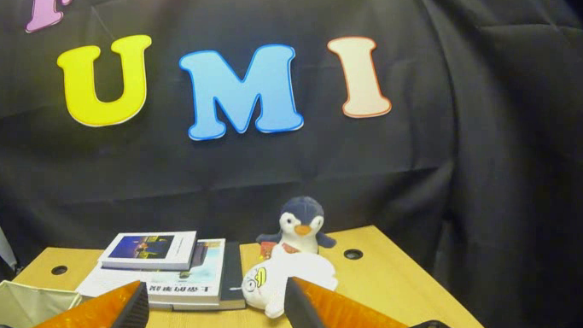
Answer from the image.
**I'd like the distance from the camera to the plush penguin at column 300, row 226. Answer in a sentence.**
Looking through the camera, the plush penguin at column 300, row 226 is about 61.1 cm away.

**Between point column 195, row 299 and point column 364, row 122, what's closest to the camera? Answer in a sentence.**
Weighing point column 195, row 299 against point column 364, row 122 for camera distance, the nearer is point column 195, row 299.

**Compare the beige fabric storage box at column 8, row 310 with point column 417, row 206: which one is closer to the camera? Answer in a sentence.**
Comparing the beige fabric storage box at column 8, row 310 and point column 417, row 206, the smaller distance from the camera belongs to the beige fabric storage box at column 8, row 310.

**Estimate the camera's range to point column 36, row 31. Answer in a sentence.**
Point column 36, row 31 appears at a camera distance of 57.7 cm.

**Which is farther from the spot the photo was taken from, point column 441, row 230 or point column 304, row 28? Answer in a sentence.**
Comparing point column 304, row 28 and point column 441, row 230, the more distant object is point column 441, row 230.

